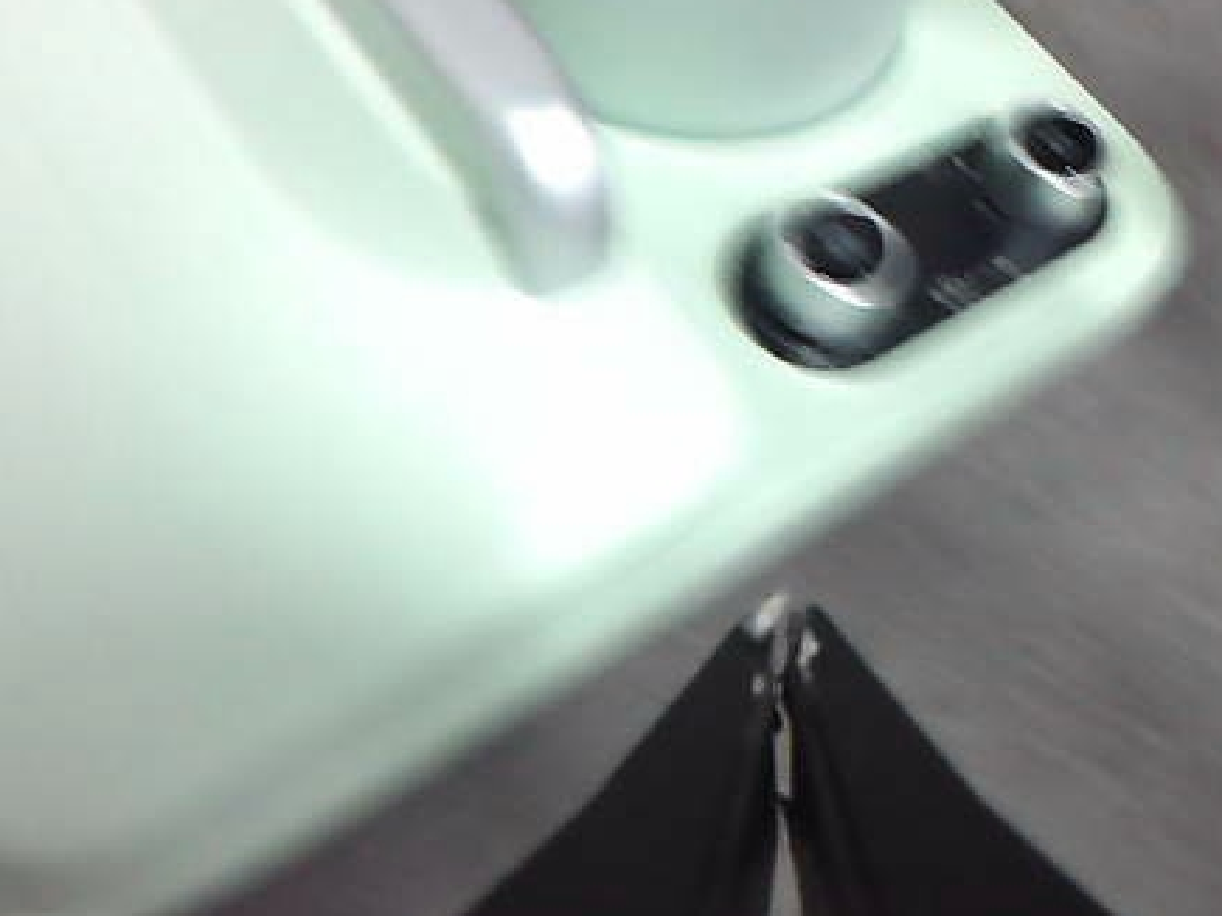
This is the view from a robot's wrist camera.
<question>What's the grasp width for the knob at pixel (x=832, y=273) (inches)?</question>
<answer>Close to 1.5 in.</answer>
